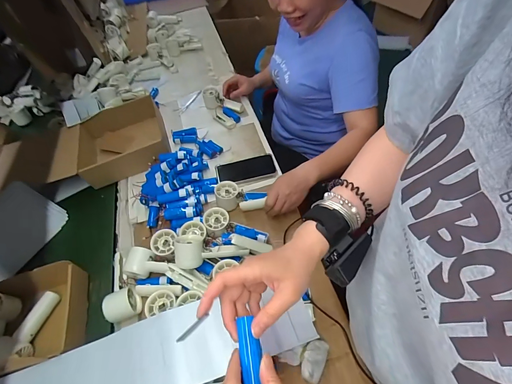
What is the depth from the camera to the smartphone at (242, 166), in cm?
77.5
